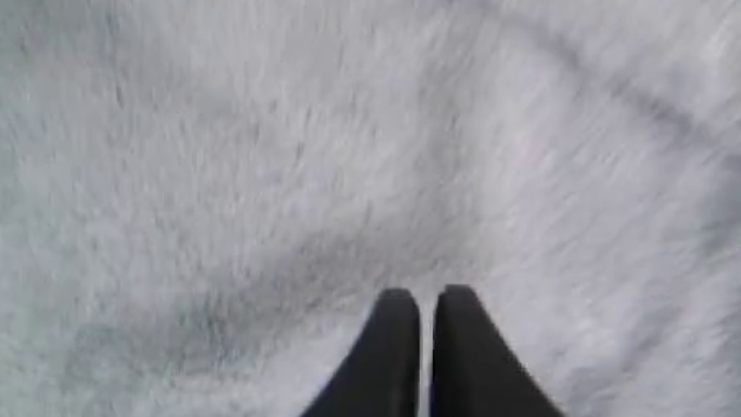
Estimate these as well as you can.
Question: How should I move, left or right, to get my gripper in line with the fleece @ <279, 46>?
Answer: Left

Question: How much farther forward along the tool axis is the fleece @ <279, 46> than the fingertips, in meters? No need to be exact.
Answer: Approx. 0.07 m

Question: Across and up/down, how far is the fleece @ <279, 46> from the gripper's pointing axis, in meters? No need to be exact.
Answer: 0.03 m left and 0.03 m up

